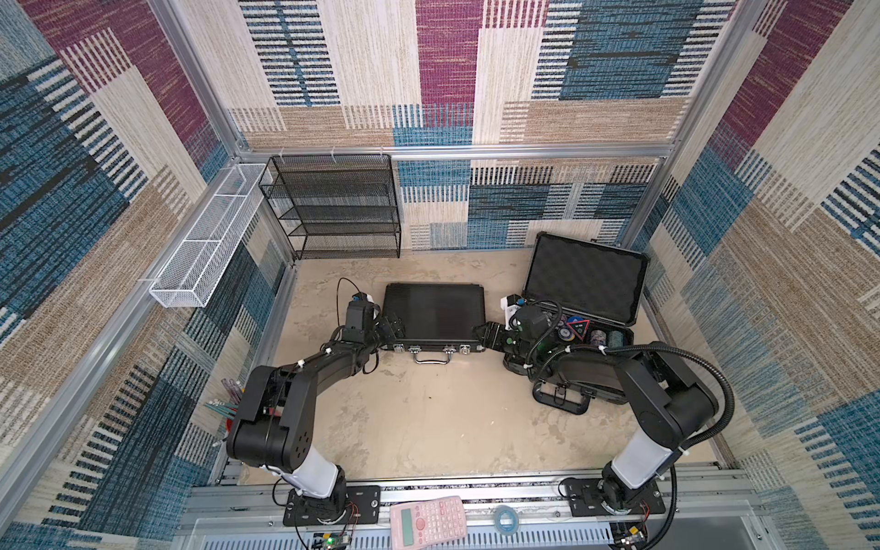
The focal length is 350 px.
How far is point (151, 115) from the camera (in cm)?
68.1
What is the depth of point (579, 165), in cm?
102.4
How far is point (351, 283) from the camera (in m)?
0.876
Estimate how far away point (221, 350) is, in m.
0.887
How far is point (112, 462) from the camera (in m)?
0.596
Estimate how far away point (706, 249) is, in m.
0.874
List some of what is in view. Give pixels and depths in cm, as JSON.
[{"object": "blue tape roll", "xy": [512, 511], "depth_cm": 72.7}, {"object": "pink calculator", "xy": [422, 525], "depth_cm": 71.2}, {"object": "black wire mesh shelf", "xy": [329, 206], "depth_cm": 111.8}, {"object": "white wire mesh basket", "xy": [190, 275], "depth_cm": 71.9}]
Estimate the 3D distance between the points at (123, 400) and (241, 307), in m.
0.387
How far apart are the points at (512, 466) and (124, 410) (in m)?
0.772
